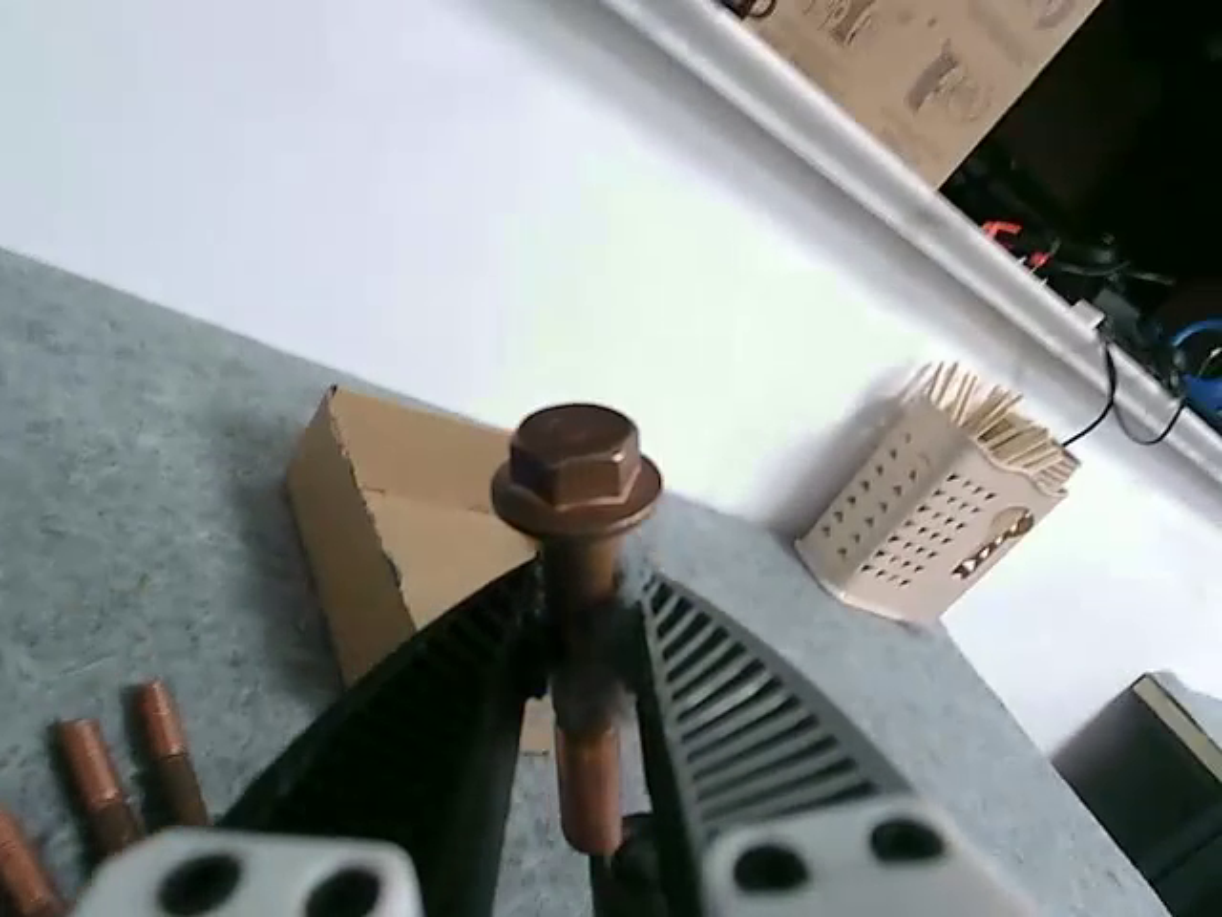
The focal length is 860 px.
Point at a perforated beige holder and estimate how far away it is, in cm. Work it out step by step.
Position in the image: (936, 507)
Endpoints: (862, 608), (984, 451)
Size in the image = √((984 - 862)² + (608 - 451)²) = 199 px
Real size ≈ 15.7 cm
Depth = focal length × real size / size in the image = 860 × 15.7 / 199 = 67.8 cm
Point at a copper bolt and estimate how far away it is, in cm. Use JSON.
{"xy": [579, 574], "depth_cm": 11.1}
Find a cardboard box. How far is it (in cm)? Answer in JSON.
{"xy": [392, 516], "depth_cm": 40.8}
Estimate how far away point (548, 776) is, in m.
0.333
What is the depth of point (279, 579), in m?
0.329
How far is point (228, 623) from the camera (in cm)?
29.9
